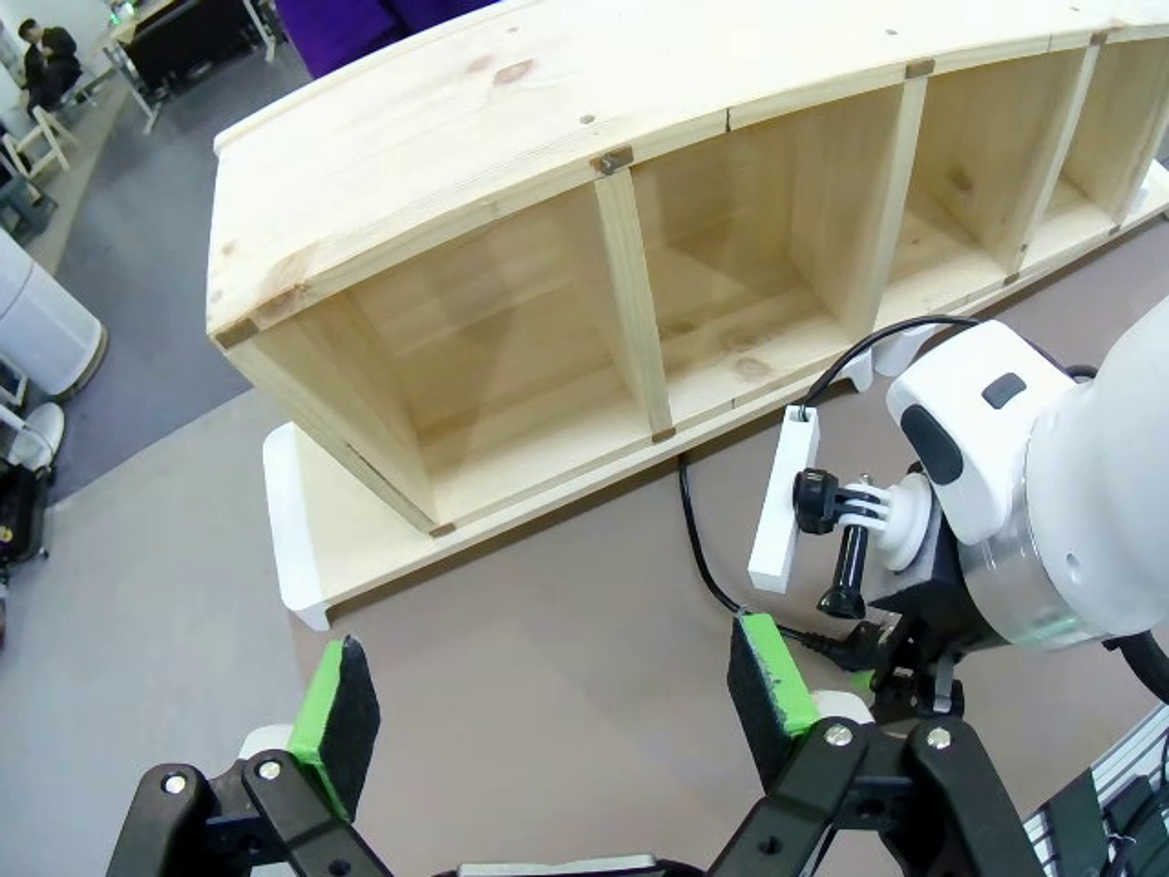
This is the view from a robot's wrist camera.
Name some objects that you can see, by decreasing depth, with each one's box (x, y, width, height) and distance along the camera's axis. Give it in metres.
- white trash can: [0, 232, 106, 164]; 1.397 m
- wooden cubby shelf: [206, 0, 963, 625]; 0.557 m

